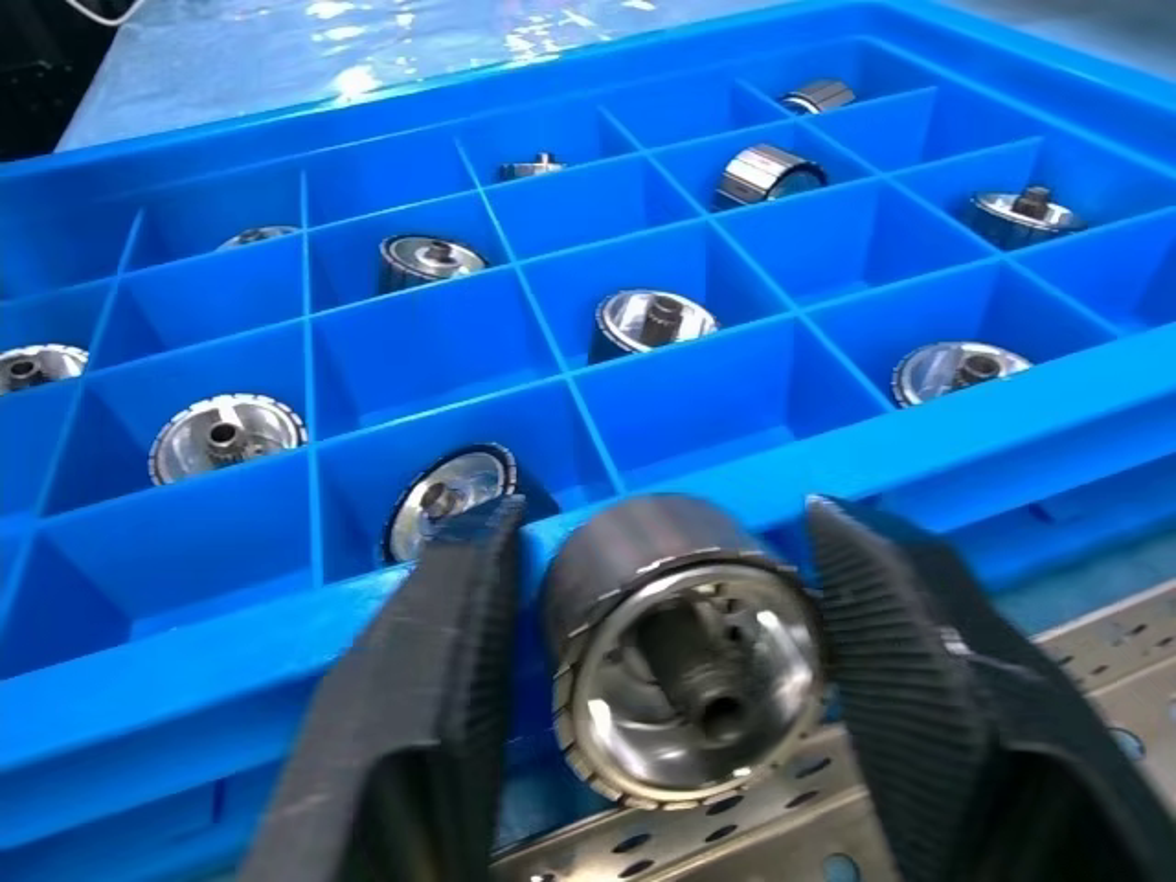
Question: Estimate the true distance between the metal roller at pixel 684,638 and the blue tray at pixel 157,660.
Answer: 6.6 cm

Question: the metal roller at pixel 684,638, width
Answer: 3.1 cm

